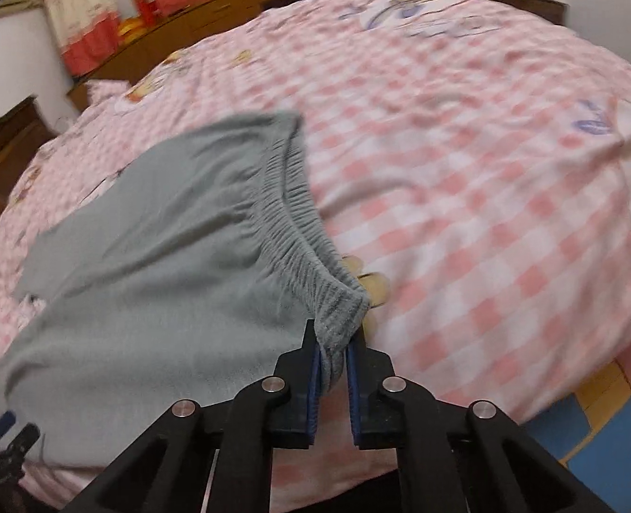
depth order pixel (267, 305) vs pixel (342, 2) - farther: pixel (342, 2)
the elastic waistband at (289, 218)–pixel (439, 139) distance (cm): 14
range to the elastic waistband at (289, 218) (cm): 19
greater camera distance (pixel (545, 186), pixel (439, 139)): pixel (439, 139)
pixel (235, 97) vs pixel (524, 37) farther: pixel (235, 97)
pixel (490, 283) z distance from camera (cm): 14
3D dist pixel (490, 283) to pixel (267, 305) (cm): 13
